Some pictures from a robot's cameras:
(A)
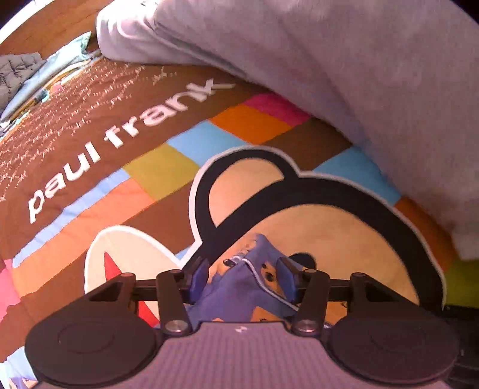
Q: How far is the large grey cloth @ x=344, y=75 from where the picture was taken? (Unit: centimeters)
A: 12 cm
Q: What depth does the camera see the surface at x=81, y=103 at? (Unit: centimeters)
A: 41 cm
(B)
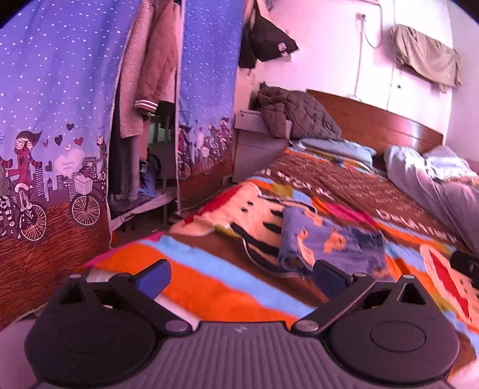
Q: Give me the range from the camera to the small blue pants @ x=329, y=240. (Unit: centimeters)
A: 37 cm
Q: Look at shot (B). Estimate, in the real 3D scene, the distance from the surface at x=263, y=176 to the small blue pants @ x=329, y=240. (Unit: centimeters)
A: 38 cm
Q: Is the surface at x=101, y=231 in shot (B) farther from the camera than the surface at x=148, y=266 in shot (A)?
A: yes
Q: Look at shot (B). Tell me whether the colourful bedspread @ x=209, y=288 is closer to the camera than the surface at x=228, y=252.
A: yes
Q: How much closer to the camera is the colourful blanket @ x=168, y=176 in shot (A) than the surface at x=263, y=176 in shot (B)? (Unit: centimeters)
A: 48 cm
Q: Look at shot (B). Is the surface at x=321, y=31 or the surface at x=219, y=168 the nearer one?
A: the surface at x=219, y=168
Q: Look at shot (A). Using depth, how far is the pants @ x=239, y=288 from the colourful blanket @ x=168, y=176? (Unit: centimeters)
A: 14 cm
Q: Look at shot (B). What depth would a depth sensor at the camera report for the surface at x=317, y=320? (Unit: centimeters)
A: 6 cm
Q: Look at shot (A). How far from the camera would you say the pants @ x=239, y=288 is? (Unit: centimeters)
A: 15 cm
